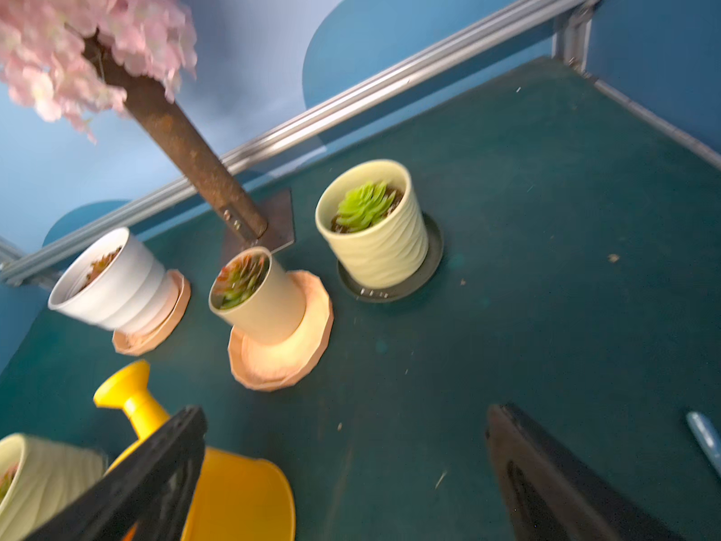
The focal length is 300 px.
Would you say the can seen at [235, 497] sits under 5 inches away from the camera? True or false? False.
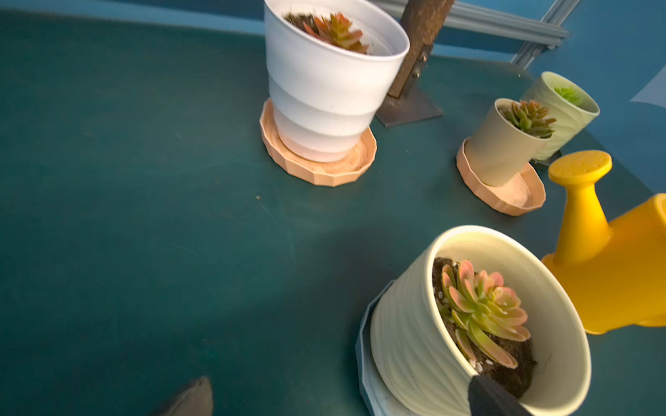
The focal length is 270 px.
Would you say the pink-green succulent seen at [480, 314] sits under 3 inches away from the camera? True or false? False.
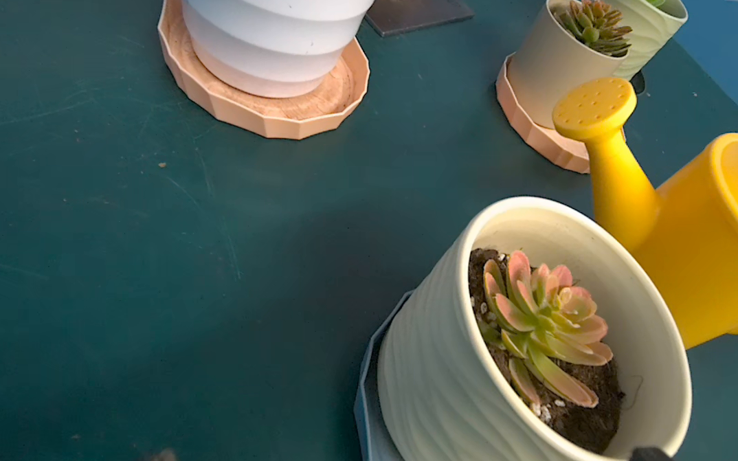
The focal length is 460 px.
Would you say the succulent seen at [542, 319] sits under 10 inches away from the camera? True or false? True.
